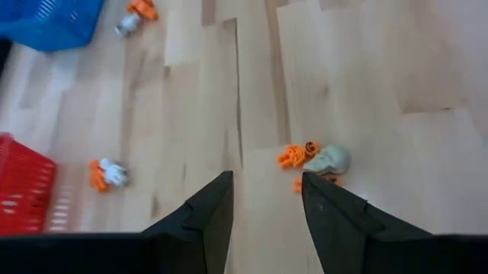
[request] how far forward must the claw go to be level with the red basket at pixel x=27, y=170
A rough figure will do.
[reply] 0.11m.
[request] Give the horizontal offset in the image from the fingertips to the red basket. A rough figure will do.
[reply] 0.22m left.
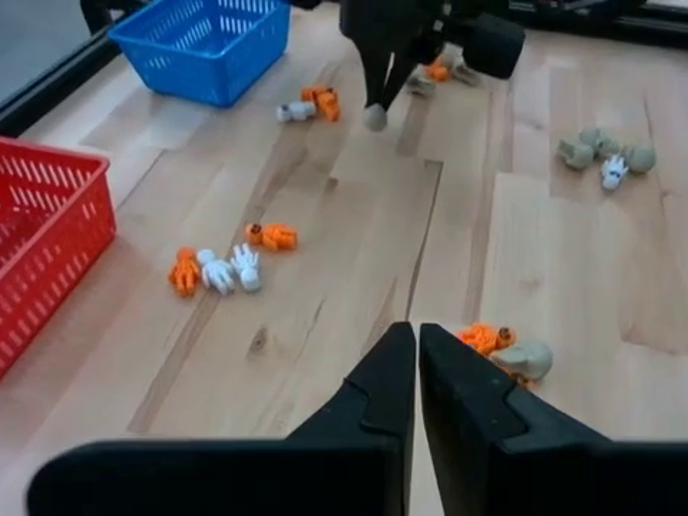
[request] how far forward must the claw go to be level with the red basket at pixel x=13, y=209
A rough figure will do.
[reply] 0.23m.
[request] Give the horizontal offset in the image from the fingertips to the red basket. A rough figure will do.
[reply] 0.27m left.
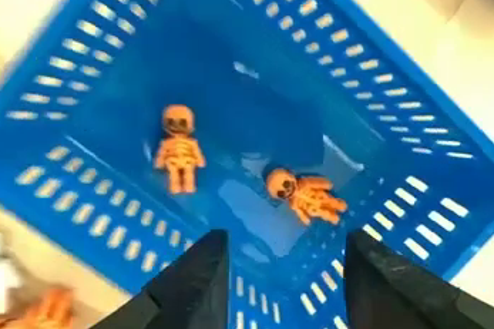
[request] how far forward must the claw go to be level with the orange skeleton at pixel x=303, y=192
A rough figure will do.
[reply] 0.09m.
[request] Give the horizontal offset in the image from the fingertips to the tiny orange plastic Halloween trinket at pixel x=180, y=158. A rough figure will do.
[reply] 0.04m left.
